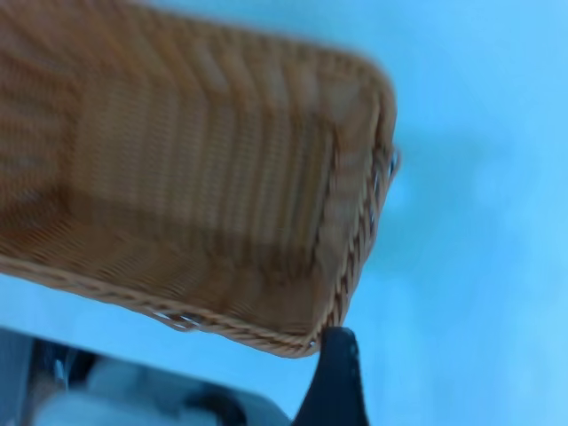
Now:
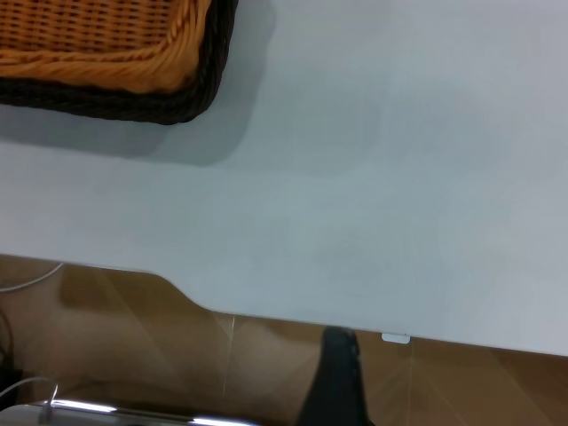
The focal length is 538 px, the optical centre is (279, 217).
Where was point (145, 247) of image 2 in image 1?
[260, 375]
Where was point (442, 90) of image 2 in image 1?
[536, 277]
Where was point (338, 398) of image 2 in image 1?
on the gripper
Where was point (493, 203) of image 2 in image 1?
[564, 383]
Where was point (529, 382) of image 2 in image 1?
out of view
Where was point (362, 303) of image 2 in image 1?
out of view
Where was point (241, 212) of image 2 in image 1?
hidden
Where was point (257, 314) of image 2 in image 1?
out of view
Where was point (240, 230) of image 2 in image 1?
hidden
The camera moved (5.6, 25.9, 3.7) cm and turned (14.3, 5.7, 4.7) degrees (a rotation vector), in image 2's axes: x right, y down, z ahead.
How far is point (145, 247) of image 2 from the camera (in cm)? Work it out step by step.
Same point in image 1: (260, 375)
Lens distortion: small
Corrected for the turn = (260, 375) rotated by (-14.3, -5.7, -4.7) degrees = (221, 542)
Parallax in y = 542 - 247 = 295 px
Pixels from centre = 542 - 217 = 325 px
Depth = (focal length · move down - pixels from centre · move ahead) / parallax = (538 · 25.9 - 325 · 3.7) / 295 = (13934.2 - 1202.5) / 295 = 12731.7 / 295 = 43.2 cm
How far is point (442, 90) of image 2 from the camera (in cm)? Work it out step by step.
Same point in image 1: (536, 277)
Lens distortion: small
Corrected for the turn = (536, 277) rotated by (-14.3, -5.7, -4.7) degrees = (495, 394)
Parallax in y = 394 - 90 = 304 px
Pixels from centre = 394 - 217 = 177 px
Depth = (focal length · move down - pixels from centre · move ahead) / parallax = (538 · 25.9 - 177 · 3.7) / 304 = (13934.2 - 654.9) / 304 = 13279.3 / 304 = 43.7 cm
